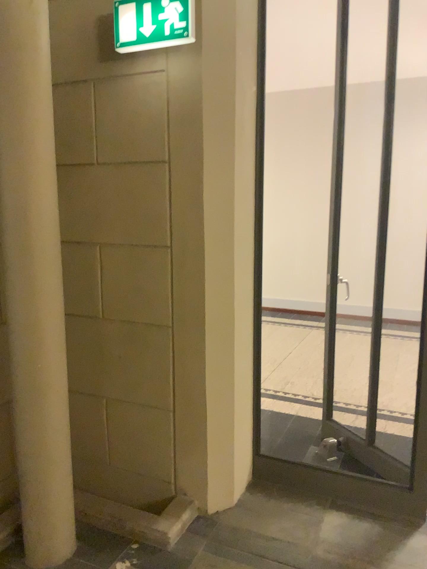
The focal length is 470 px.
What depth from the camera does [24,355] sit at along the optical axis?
6.14ft

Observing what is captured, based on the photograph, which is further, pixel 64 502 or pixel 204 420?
pixel 204 420

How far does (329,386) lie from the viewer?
2598 mm

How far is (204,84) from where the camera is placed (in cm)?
205

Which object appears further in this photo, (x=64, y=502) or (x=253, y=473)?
(x=253, y=473)

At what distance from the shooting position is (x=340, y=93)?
272 centimetres

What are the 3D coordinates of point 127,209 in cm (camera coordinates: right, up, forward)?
(-41, 33, 228)

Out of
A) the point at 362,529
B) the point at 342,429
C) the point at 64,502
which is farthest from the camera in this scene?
the point at 342,429

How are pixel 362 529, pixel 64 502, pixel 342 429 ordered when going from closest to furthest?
pixel 64 502 → pixel 362 529 → pixel 342 429

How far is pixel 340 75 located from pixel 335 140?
374 mm

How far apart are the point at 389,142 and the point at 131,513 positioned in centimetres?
208

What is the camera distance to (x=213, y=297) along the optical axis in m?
2.20

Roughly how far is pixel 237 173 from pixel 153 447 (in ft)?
4.69

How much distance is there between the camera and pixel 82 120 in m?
2.32

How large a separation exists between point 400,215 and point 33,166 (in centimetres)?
210

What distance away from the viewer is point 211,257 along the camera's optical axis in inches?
85.5

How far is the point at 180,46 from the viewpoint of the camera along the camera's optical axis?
6.72 feet

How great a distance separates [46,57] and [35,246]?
703 mm

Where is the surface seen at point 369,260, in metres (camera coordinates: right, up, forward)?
(1.11, 0.13, 3.35)

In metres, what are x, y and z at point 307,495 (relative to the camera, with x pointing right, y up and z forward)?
(0.49, -1.12, 2.44)

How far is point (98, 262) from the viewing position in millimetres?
2391

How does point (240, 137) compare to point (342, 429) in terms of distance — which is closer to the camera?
point (240, 137)

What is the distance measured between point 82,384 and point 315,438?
143 cm
